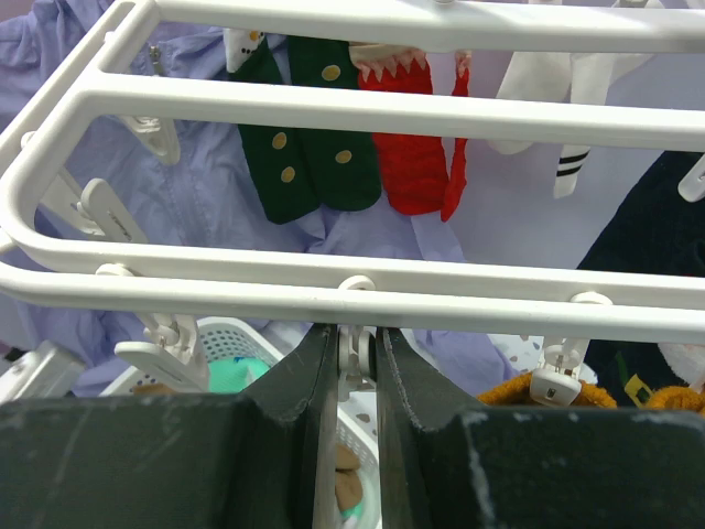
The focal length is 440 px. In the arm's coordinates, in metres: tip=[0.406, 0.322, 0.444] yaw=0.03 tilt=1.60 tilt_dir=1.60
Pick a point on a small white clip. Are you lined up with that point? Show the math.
Small white clip: pixel (355, 351)
Going straight down, the gripper lands at: (357, 323)
Gap right in the image ≈ 0.001 m
Gap up in the image ≈ -0.017 m
Image right, in the arm's axes = (cos(yaw), sin(yaw)) = (cos(0.03), sin(0.03)) = (1.000, 0.030)
Image up, in the arm's axes = (-sin(yaw), cos(yaw)) = (-0.030, 1.000)
Move = gap right × image right + gap up × image up = 0.001 × (1.000, 0.030) + (-0.017) × (-0.030, 1.000) = (0.002, -0.017) m
Goal = tip + move = (0.406, 0.322) + (0.002, -0.017) = (0.408, 0.305) m
Length of the move = √(0.002² + (-0.017)²) = 0.017 m
Lined up (within 0.02 m)? 0.017 < 0.02, so yes
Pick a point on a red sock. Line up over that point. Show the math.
Red sock: pixel (413, 165)
Going straight down, the gripper lands at: (357, 323)
Gap right in the image ≈ 0.038 m
Gap up in the image ≈ 0.335 m
Image right, in the arm's axes = (cos(yaw), sin(yaw)) = (cos(0.03), sin(0.03)) = (1.000, 0.030)
Image up, in the arm's axes = (-sin(yaw), cos(yaw)) = (-0.030, 1.000)
Move = gap right × image right + gap up × image up = 0.038 × (1.000, 0.030) + 0.335 × (-0.030, 1.000) = (0.028, 0.336) m
Goal = tip + move = (0.406, 0.322) + (0.028, 0.336) = (0.434, 0.658) m
Length of the move = √(0.028² + 0.336²) = 0.337 m
Lined up already (within 0.02 m)? 0.337 ≥ 0.02, so no
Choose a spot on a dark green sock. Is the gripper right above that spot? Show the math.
Dark green sock: pixel (314, 143)
Going straight down, the gripper lands at: (357, 323)
Gap right in the image ≈ -0.067 m
Gap up in the image ≈ 0.327 m
Image right, in the arm's axes = (cos(yaw), sin(yaw)) = (cos(0.03), sin(0.03)) = (1.000, 0.030)
Image up, in the arm's axes = (-sin(yaw), cos(yaw)) = (-0.030, 1.000)
Move = gap right × image right + gap up × image up = -0.067 × (1.000, 0.030) + 0.327 × (-0.030, 1.000) = (-0.077, 0.325) m
Goal = tip + move = (0.406, 0.322) + (-0.077, 0.325) = (0.329, 0.647) m
Length of the move = √((-0.077)² + 0.325²) = 0.334 m
Lined up (within 0.02 m)? 0.334 ≥ 0.02, so no
